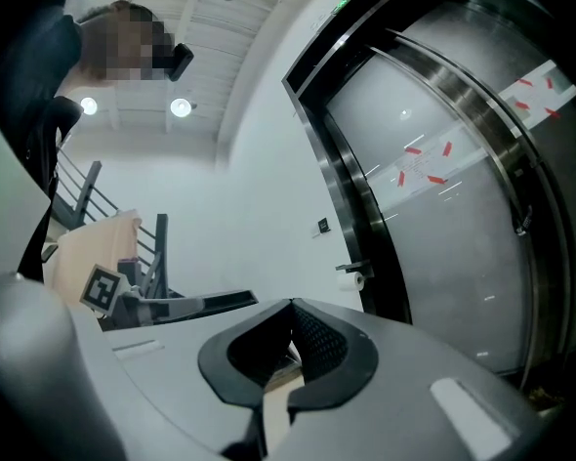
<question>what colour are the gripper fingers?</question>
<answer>The gripper fingers are black.</answer>
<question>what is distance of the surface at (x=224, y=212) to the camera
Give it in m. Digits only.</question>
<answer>3.71</answer>
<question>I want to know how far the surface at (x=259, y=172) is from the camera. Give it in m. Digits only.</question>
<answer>1.97</answer>
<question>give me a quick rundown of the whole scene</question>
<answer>Wide-angle view of a bright indoor space with white walls and round ceiling lights. There are large glass doors with dark frames on the right, and a person leans in at the upper left, with railings and a square black-and-white marker below. A pair of black gripper fingers is at the bottom centre.</answer>
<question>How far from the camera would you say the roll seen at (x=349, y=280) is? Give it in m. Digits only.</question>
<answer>0.65</answer>
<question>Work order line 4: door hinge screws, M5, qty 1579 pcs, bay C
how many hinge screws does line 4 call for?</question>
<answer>Line 4 calls for 1579 pcs.</answer>
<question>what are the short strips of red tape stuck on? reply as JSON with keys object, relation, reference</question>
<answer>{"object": "red tape strips", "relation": "on", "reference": "glass doors"}</answer>
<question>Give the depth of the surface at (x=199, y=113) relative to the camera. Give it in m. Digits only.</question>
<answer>3.46</answer>
